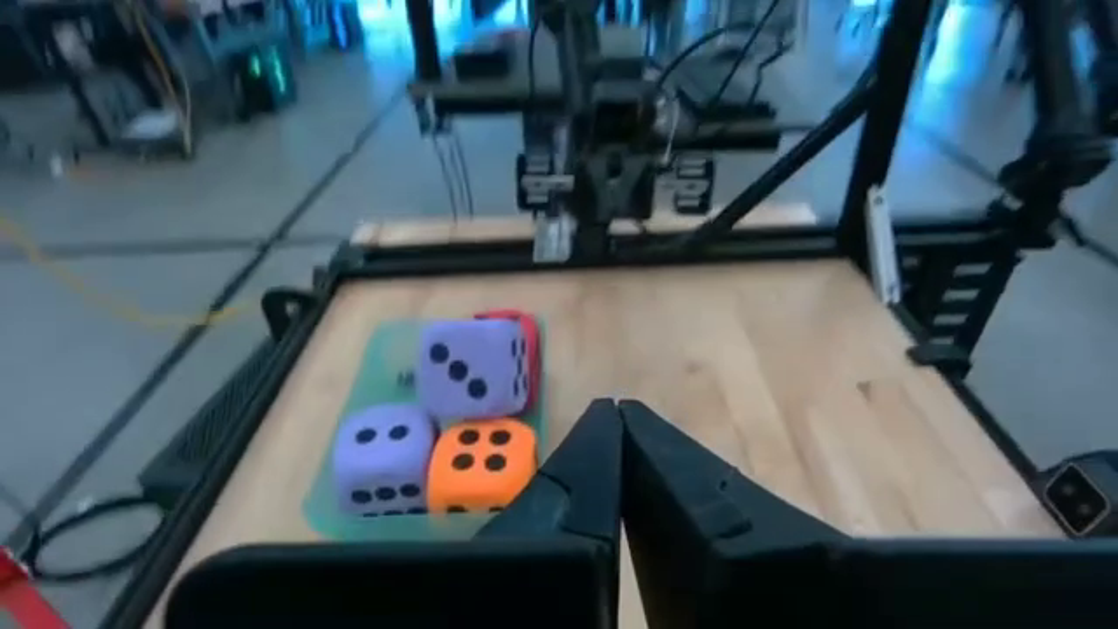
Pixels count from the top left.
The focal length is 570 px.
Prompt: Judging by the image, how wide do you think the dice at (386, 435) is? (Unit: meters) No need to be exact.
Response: Around 0.07 meters, I'd say.

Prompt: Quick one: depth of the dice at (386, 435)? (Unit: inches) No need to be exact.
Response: Depth: 18 inches.

